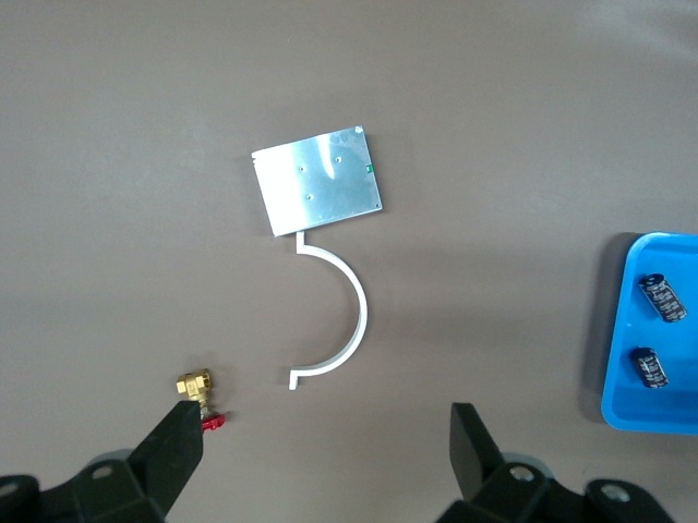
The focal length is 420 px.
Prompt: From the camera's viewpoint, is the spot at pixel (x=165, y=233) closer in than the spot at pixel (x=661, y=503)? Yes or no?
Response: Yes.

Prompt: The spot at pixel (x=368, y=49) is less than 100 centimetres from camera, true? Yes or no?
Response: Yes.

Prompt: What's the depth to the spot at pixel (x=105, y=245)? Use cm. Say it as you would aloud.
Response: Fifty-two centimetres.

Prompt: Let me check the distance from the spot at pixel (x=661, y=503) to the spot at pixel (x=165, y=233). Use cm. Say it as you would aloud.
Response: Seventy-eight centimetres.

